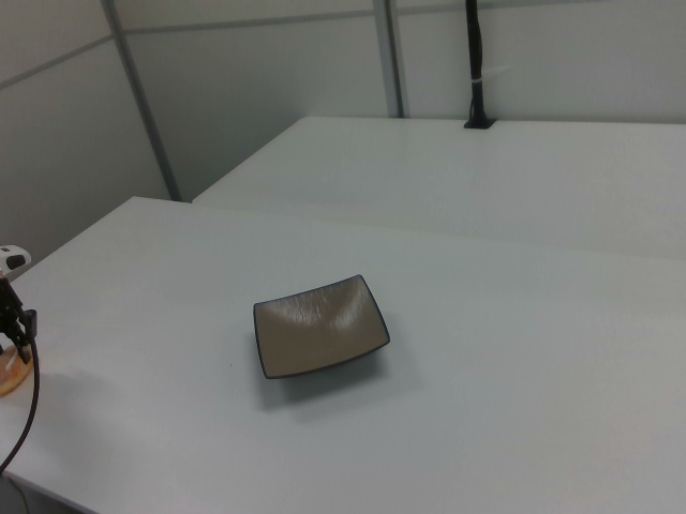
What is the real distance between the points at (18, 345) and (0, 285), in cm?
12.5
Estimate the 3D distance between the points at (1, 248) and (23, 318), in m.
0.13
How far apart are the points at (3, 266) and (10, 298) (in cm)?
6.6
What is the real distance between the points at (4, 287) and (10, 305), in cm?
3.5
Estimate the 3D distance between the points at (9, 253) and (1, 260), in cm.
2.1
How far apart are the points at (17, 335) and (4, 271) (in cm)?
13.0
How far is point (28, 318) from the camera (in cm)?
116.9
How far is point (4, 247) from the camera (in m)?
1.17
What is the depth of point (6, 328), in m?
1.17
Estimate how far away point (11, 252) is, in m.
1.15
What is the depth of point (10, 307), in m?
1.16
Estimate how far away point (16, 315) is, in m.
1.17
